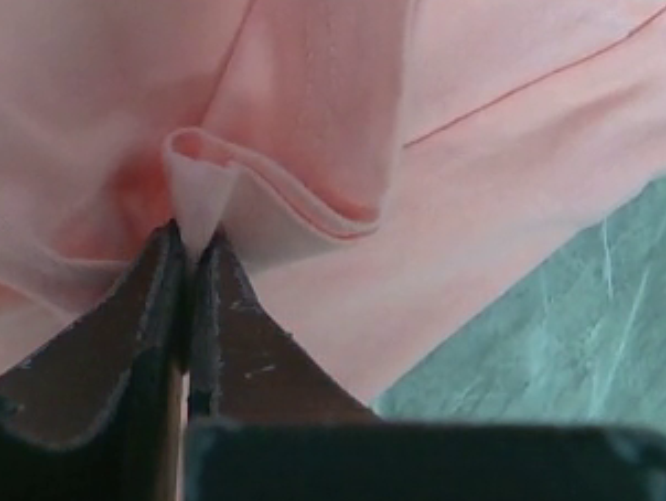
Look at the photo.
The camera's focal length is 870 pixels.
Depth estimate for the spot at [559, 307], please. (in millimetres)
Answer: Depth: 239 mm.
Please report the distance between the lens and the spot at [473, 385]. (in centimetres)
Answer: Its depth is about 23.1 cm.
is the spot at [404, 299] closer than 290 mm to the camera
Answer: Yes.
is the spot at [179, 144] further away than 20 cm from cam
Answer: No.
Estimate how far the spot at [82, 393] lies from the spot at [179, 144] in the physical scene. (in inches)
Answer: My estimate is 3.0 in.
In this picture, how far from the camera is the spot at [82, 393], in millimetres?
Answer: I'd say 80 mm.
